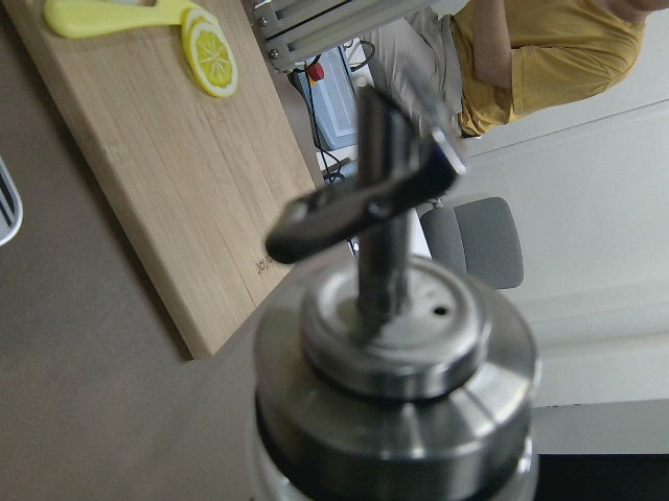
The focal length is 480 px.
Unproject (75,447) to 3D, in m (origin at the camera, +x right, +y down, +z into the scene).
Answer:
(-0.132, 0.101, 0.246)

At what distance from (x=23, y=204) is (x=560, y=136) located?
7.614ft

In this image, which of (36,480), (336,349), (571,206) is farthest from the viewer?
(571,206)

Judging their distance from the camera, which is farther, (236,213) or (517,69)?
(517,69)

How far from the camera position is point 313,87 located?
78.2 cm

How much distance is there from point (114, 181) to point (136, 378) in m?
0.118

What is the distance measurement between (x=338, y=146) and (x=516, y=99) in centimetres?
73.8

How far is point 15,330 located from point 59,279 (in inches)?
1.37

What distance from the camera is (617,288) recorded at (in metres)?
2.346

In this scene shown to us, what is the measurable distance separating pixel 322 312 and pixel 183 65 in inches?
10.99

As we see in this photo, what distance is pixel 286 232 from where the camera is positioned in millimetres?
134

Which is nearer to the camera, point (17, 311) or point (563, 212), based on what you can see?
point (17, 311)

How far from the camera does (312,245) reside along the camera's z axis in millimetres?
134

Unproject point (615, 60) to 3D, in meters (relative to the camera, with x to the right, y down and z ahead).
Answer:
(0.716, -0.485, 1.234)

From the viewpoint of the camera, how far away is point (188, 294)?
31.5 centimetres

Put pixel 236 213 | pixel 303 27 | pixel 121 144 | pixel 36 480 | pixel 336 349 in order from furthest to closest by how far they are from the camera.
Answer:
pixel 303 27 > pixel 236 213 > pixel 121 144 > pixel 36 480 > pixel 336 349

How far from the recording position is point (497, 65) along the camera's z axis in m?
1.283

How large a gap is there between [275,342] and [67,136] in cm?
20.1

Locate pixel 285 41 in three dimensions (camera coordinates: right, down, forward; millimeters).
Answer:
(-51, -213, 496)

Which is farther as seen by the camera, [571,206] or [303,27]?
[571,206]

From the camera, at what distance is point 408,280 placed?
0.506 ft

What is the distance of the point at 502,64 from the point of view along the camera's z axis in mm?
1278

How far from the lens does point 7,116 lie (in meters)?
0.250
